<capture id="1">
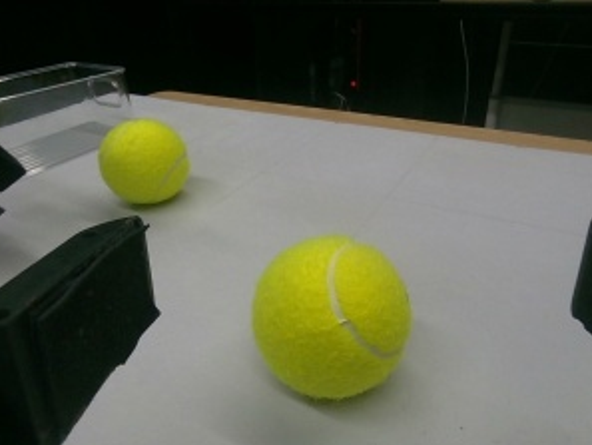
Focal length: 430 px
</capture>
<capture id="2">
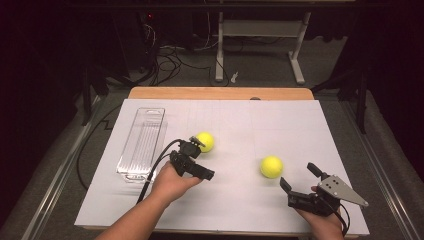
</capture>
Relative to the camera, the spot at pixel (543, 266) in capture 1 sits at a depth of 252 mm.
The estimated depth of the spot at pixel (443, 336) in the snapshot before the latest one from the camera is 211 mm.
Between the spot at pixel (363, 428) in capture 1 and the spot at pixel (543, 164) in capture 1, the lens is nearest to the spot at pixel (363, 428) in capture 1.
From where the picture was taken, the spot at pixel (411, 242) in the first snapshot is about 283 mm away.
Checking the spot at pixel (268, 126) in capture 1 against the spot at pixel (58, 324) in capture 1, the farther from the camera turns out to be the spot at pixel (268, 126) in capture 1.
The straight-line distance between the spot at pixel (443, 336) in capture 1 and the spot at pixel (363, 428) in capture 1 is 65 mm.
